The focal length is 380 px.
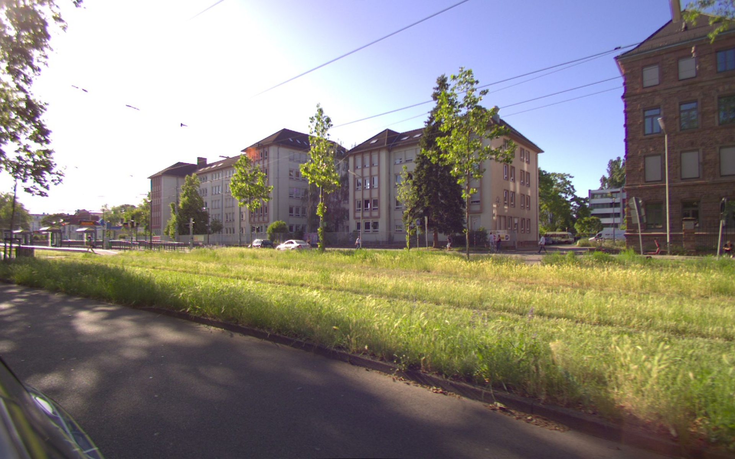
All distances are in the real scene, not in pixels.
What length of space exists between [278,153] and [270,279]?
57549mm

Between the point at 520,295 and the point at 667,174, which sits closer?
the point at 520,295

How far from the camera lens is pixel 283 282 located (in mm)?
11478

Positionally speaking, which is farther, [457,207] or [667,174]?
[457,207]

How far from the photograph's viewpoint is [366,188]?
62.7m

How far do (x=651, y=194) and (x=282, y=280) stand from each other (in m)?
32.9

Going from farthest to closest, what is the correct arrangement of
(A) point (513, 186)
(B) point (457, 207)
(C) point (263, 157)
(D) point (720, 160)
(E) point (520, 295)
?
1. (C) point (263, 157)
2. (A) point (513, 186)
3. (B) point (457, 207)
4. (D) point (720, 160)
5. (E) point (520, 295)

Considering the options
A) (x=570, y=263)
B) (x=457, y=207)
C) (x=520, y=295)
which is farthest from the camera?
(x=457, y=207)

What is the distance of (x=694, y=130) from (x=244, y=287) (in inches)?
1408

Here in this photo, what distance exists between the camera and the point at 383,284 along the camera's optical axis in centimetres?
967

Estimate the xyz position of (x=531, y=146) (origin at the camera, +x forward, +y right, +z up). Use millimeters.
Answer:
(54417, 24162, 11369)

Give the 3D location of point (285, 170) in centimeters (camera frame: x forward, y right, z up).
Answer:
(6752, -1355, 991)

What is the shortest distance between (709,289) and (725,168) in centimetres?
2793

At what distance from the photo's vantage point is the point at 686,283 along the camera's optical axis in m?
9.37

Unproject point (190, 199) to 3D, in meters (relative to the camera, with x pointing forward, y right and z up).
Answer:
(79.42, -35.69, 5.91)

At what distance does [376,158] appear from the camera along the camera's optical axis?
5657 centimetres

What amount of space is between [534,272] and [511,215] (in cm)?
3993

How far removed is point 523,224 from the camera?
5333 cm

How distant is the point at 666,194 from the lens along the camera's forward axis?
30.6 m

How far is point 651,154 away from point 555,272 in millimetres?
27207

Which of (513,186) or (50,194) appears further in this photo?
(513,186)

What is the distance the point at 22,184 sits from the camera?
19156 mm

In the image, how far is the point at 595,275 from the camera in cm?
1126
